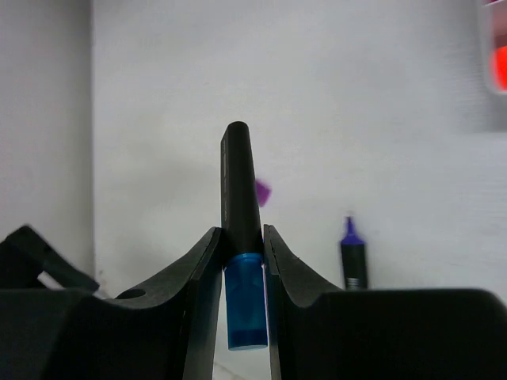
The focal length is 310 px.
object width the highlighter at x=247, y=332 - 1.5 centimetres
